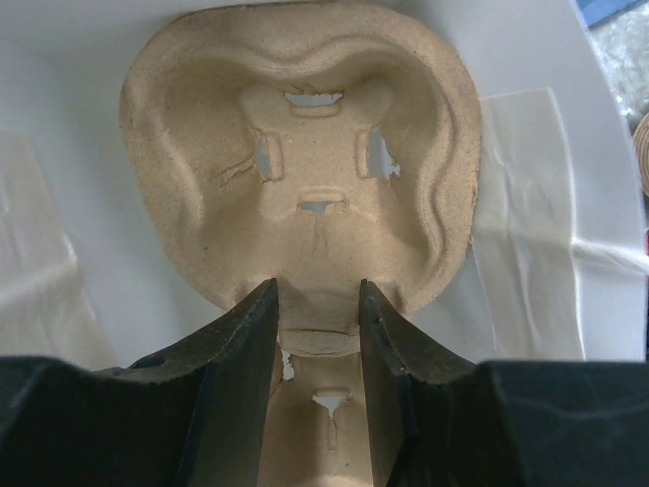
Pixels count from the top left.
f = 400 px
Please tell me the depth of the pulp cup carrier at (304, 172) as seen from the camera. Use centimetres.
Somewhere near 15.7 cm.
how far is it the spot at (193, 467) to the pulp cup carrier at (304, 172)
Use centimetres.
11.2 cm
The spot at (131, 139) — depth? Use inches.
I'd say 4.8 in.
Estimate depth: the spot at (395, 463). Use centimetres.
Somewhere near 6.9 cm.
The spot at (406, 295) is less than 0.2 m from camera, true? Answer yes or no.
yes
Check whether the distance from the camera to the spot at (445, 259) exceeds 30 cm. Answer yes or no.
no
